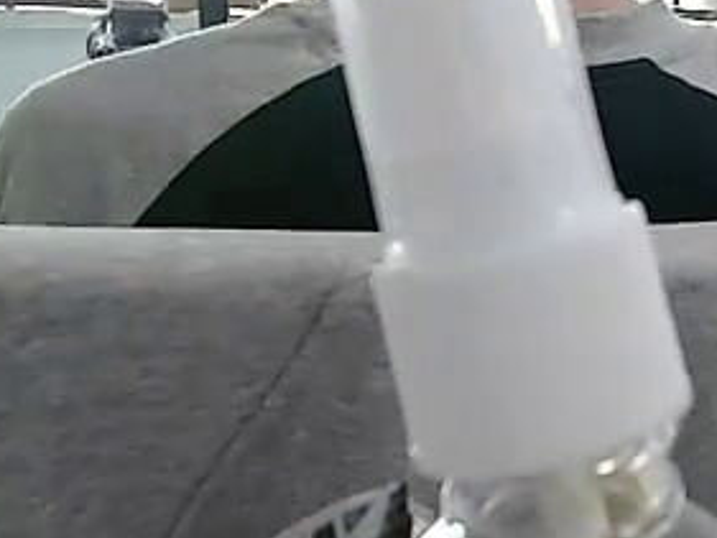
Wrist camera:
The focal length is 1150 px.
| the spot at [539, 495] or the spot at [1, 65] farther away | spot at [1, 65] |
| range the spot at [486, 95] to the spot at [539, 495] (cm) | 4.3 |
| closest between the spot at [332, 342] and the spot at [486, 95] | spot at [486, 95] |
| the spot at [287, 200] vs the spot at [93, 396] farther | spot at [287, 200] |
